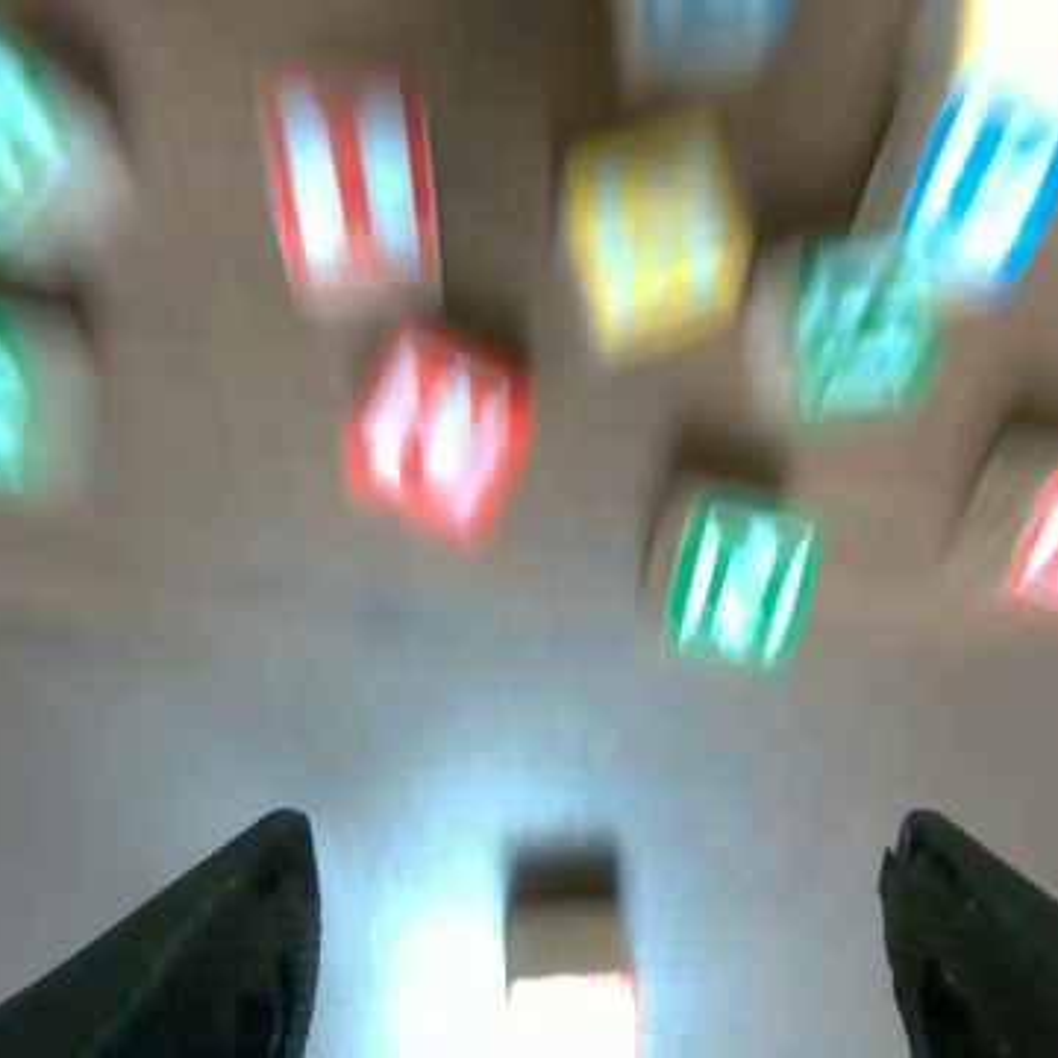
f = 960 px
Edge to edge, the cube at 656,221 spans 1.3 inches.
